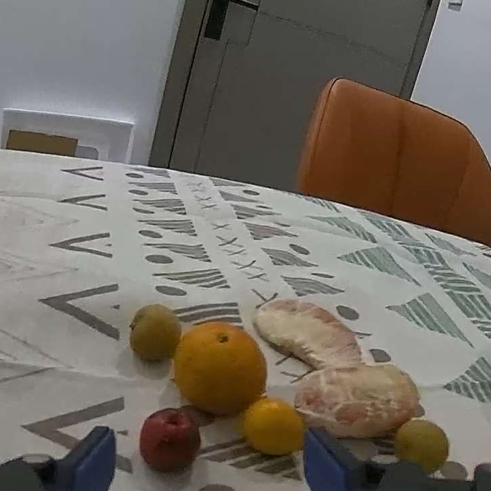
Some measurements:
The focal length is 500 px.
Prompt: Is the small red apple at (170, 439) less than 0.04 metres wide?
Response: Yes

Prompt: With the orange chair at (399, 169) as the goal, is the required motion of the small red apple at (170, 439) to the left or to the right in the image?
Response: Right

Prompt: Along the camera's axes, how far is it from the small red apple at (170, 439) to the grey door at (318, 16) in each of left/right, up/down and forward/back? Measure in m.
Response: Right by 0.375 metres / up by 1.069 metres / forward by 1.279 metres

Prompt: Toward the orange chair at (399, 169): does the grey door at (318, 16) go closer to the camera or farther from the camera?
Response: Closer

